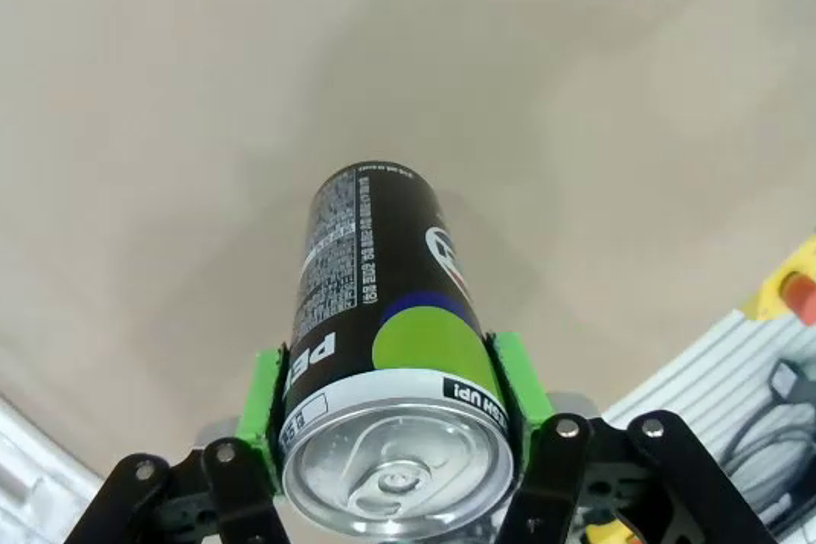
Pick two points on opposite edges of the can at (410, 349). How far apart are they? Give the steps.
Physical size ≈ 4.8 cm
Opposite edges: (290, 358), (483, 344)
Size in the image = √((483 - 290)² + (358 - 344)²) = 194 px
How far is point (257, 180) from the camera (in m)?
0.268
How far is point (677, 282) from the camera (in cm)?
29.7
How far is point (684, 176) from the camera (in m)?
0.274
